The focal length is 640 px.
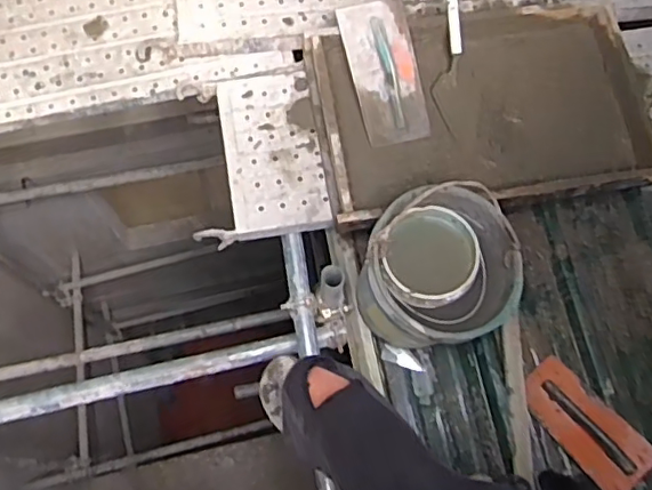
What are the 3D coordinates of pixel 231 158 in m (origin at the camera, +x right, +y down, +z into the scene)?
(-0.225, -0.208, 1.530)

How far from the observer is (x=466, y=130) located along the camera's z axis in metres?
1.555

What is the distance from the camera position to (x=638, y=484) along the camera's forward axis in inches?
56.80

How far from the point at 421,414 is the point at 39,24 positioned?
1375 millimetres

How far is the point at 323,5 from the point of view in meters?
1.629

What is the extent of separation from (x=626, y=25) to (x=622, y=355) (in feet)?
3.031

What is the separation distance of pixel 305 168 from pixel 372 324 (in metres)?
0.410

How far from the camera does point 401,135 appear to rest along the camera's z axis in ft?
4.990

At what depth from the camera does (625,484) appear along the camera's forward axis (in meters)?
1.437

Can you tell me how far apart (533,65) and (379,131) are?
17.57 inches

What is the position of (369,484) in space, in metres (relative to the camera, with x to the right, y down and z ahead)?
(0.052, 0.284, 0.764)

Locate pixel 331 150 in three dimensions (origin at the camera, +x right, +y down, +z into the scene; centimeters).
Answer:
(1.4, -21.8, 146.1)

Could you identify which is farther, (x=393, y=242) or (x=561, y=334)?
(x=561, y=334)

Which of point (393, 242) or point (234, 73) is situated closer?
point (393, 242)

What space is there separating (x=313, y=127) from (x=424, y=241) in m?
0.434

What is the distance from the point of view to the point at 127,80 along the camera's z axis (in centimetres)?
161.0

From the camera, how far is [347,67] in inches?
59.91

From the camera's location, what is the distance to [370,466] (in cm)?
77.3

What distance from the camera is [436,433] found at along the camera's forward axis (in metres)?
1.511

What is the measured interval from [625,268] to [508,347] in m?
0.400
